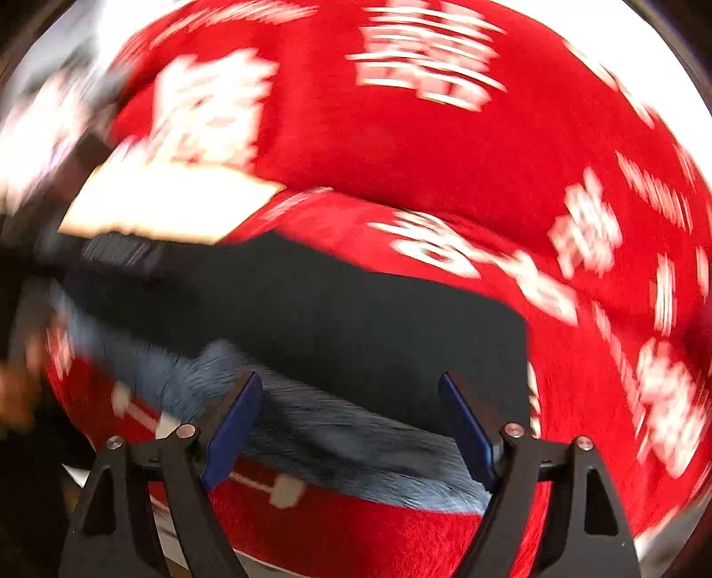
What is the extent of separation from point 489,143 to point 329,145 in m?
0.285

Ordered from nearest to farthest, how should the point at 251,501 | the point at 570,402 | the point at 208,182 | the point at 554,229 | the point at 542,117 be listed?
1. the point at 251,501
2. the point at 570,402
3. the point at 542,117
4. the point at 554,229
5. the point at 208,182

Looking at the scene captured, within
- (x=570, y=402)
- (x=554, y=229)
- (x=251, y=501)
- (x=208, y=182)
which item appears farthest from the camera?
(x=208, y=182)

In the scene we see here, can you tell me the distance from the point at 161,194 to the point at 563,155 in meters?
0.781

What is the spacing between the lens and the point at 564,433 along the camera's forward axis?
174mm

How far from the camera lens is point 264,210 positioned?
1.405 ft

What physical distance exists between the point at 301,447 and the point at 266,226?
30.6 cm

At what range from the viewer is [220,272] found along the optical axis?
0.240 meters

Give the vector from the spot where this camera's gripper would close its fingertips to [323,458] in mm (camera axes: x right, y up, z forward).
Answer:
(-19, -65, 26)

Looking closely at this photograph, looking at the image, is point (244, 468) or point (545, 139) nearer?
point (244, 468)

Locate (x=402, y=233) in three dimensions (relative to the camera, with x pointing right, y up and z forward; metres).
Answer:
(0.079, 0.104, 0.402)

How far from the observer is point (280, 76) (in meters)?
0.396

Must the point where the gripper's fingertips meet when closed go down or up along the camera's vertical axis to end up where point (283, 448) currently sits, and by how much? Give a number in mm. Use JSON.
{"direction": "down", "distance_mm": 61}

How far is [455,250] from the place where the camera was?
0.380 meters

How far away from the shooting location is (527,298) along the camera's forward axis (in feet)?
1.035

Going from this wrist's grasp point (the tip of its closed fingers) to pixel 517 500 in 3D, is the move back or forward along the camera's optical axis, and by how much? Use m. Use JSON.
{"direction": "back", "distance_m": 0.087}

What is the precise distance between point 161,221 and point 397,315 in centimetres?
41.1

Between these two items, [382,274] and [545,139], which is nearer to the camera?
[382,274]

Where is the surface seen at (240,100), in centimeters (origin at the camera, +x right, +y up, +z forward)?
(-23.2, 42.4, 42.6)

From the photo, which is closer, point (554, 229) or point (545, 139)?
point (545, 139)

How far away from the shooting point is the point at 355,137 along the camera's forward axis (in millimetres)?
416

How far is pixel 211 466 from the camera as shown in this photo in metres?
0.061

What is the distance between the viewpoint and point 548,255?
0.437 metres

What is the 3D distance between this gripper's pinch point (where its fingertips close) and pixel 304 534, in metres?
0.126

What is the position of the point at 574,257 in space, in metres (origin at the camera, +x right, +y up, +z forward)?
(0.459, 0.092, 0.417)

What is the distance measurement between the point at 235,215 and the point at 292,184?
0.156m

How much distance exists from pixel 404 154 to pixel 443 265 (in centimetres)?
21.9
